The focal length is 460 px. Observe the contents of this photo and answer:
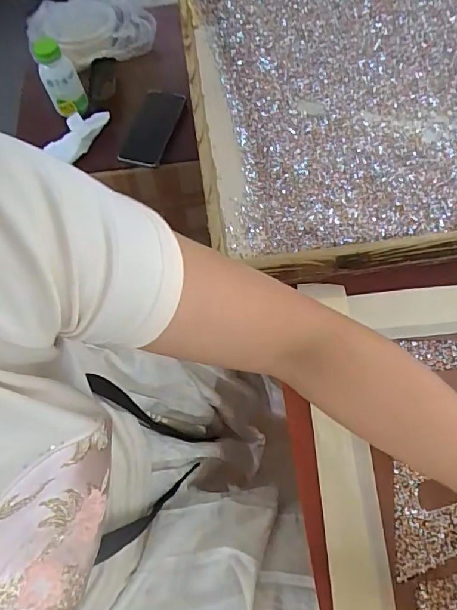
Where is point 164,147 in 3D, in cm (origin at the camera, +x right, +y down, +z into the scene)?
(-11.2, -27.4, 80.9)

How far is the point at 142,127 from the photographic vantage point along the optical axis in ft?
2.677

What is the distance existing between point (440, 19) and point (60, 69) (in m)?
0.568

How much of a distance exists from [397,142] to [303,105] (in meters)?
0.125

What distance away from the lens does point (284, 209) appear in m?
0.525

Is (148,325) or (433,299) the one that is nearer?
(148,325)

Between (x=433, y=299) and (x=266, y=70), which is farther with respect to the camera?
(x=266, y=70)

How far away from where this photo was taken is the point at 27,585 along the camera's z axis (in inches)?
10.52

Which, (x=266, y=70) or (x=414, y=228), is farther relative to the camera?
(x=266, y=70)

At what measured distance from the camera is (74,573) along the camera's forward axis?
0.294m

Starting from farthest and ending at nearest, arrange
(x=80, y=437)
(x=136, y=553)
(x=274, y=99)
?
(x=274, y=99)
(x=136, y=553)
(x=80, y=437)

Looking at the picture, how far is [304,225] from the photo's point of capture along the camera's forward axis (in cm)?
51.2

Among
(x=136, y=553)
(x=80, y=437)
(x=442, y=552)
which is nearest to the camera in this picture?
(x=80, y=437)

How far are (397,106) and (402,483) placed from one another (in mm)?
441

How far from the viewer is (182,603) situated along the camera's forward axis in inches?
18.30

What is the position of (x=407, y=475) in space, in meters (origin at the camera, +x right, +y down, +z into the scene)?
(0.159, 0.152, 0.413)

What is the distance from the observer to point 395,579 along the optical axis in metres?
0.384

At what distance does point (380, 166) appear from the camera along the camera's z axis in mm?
542

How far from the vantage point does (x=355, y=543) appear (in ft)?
1.307

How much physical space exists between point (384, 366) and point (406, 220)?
240 millimetres

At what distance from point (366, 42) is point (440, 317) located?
0.402 m

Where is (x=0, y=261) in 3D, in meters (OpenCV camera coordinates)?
(-0.093, -0.018, 0.190)

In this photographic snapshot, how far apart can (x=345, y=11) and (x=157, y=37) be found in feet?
1.322
